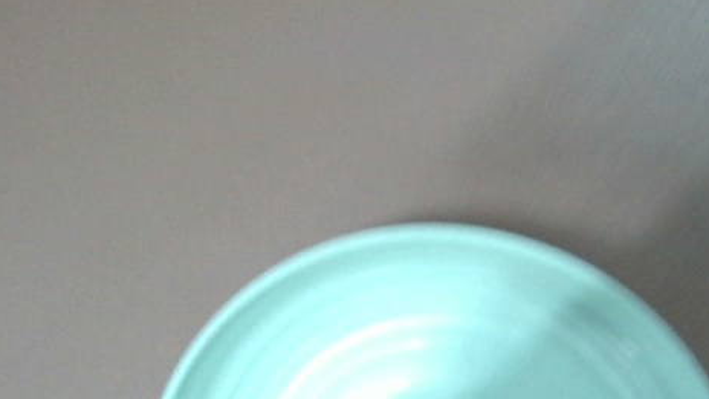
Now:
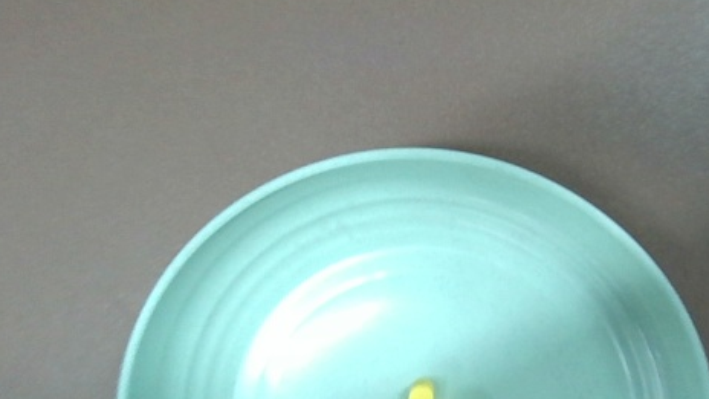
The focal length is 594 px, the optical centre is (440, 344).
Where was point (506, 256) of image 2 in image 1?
[472, 308]
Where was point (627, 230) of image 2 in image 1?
[586, 250]
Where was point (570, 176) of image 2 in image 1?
[516, 217]
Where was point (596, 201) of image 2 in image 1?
[548, 232]
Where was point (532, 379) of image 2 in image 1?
out of view
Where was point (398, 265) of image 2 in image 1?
[376, 344]
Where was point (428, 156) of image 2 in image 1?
[370, 240]
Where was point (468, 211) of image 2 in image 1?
[424, 278]
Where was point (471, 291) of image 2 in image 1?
[450, 350]
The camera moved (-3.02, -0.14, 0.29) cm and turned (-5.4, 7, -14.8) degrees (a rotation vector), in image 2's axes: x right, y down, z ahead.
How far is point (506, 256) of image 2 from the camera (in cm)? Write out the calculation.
Same point in image 1: (472, 308)
Lens distortion: small
Corrected for the turn = (472, 308) rotated by (5.4, -7, 14.8) degrees = (416, 252)
Parallax in x = 416 - 506 = -90 px
Pixels from centre = 416 - 440 = -24 px
Depth = (focal length * move right - pixels from centre * move ahead) / parallax = (594 * (-3.02) - (-24) * 0.29) / (-90) = (-1793.88 - (-6.96)) / (-90) = -1786.92 / (-90) = 19.9 cm
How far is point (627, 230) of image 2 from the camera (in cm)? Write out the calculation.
Same point in image 1: (586, 250)
Lens distortion: small
Corrected for the turn = (586, 250) rotated by (5.4, -7, 14.8) degrees = (539, 226)
Parallax in x = 539 - 627 = -88 px
Pixels from centre = 539 - 440 = 99 px
Depth = (focal length * move right - pixels from centre * move ahead) / parallax = (594 * (-3.02) - 99 * 0.29) / (-88) = (-1793.88 - 28.71) / (-88) = -1822.59 / (-88) = 20.7 cm
